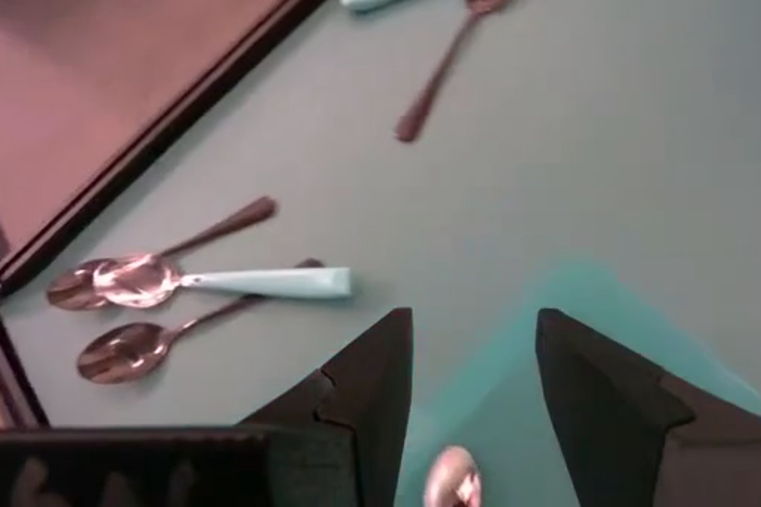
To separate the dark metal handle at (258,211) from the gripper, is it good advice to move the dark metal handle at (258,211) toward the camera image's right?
no

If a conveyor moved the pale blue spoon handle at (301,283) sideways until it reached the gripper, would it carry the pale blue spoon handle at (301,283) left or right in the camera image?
right

